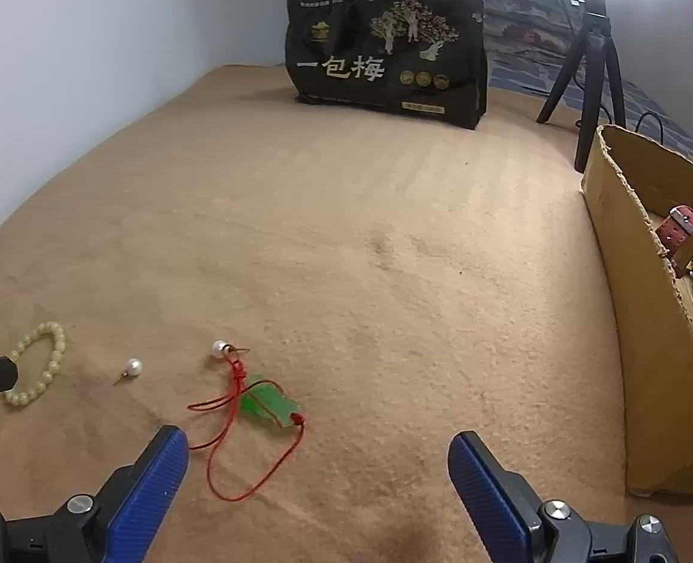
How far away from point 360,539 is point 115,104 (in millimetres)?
605

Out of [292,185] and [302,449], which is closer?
[302,449]

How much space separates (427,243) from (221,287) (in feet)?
0.393

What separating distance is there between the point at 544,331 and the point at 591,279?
61 mm

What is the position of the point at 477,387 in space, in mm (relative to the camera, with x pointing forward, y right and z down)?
(145, 56, 43)

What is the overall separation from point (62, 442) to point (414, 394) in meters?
0.172

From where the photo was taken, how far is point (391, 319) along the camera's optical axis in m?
0.174

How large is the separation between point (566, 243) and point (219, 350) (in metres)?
0.217

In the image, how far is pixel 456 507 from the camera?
111mm

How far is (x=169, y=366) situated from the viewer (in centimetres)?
16.2

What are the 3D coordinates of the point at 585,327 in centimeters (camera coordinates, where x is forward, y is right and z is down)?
(16.4, 12.6, 2.0)

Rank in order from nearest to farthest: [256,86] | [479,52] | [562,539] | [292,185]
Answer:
[562,539] → [292,185] → [479,52] → [256,86]

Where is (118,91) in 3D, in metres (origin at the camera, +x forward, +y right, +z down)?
(0.431, -0.333, -0.305)

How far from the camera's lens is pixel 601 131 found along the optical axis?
21.6 centimetres

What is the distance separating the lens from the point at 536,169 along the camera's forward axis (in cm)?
28.7

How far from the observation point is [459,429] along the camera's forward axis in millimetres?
133

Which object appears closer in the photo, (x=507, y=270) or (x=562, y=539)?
(x=562, y=539)

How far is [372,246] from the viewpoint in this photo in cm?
21.3

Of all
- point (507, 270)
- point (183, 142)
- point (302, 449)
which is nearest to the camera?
point (302, 449)

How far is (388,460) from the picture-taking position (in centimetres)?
12.5

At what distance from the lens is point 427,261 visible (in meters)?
0.201

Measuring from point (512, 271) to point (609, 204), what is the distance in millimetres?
83

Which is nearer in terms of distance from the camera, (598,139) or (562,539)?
(562,539)
